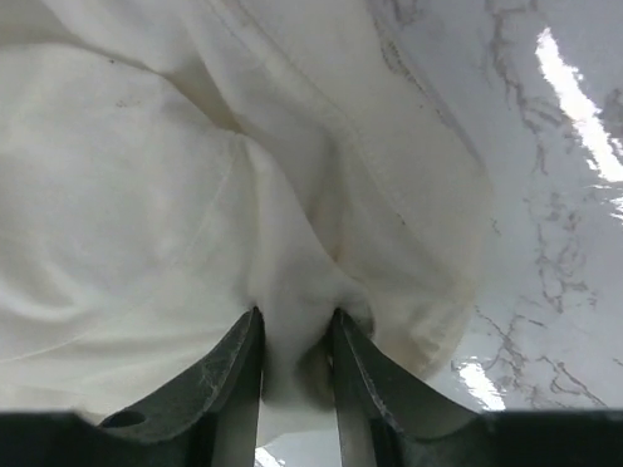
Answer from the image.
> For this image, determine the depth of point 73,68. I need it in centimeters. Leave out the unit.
13.5
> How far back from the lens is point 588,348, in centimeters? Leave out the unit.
14.1
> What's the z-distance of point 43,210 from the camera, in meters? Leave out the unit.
0.159
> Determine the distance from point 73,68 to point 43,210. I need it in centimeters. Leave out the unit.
5.0
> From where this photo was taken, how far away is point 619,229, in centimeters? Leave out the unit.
12.2
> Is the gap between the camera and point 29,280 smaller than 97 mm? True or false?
False.
